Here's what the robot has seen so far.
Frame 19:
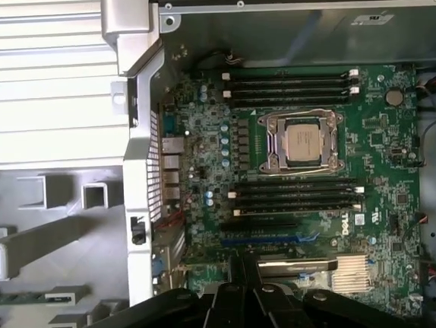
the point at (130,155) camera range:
21.1 centimetres
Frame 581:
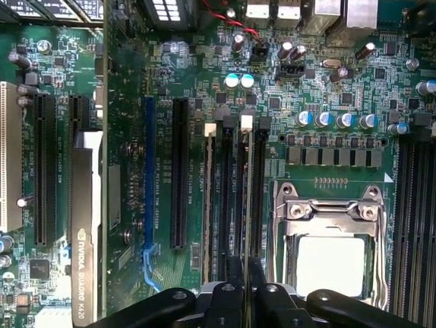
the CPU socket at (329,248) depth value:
18.3 centimetres
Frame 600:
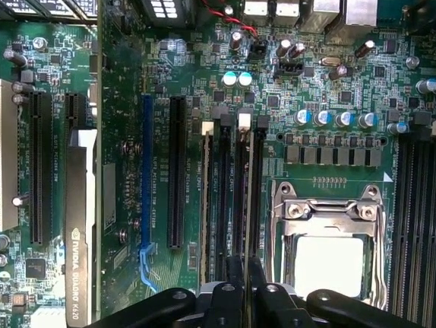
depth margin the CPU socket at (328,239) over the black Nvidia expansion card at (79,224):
6.6 centimetres
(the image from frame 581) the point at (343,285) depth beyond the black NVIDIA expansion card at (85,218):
6.7 centimetres
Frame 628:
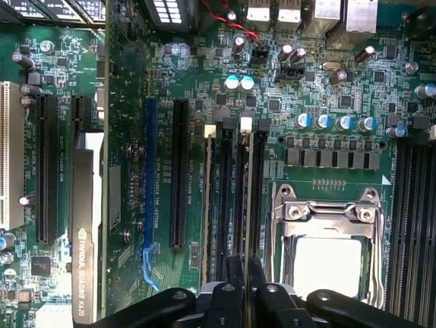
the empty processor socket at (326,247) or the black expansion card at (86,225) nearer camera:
The black expansion card
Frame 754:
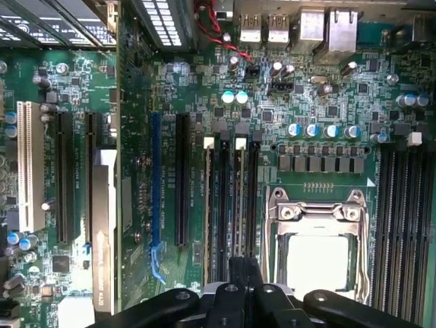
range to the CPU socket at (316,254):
20.5 centimetres
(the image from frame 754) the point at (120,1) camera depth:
13.5 centimetres
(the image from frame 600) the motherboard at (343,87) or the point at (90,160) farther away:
The motherboard at (343,87)
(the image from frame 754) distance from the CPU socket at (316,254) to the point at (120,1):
19.0 centimetres
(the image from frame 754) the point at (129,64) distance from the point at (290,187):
13.0 centimetres
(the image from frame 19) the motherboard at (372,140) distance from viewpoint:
35.6 centimetres
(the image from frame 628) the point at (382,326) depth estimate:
8.2 centimetres
